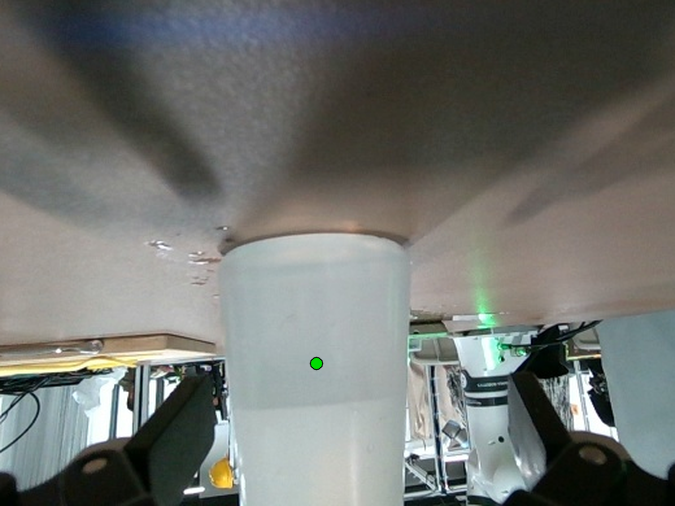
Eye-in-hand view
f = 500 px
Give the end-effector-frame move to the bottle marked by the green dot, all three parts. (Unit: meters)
Left: 0.014 m, up: 0.007 m, back: 0.003 m.
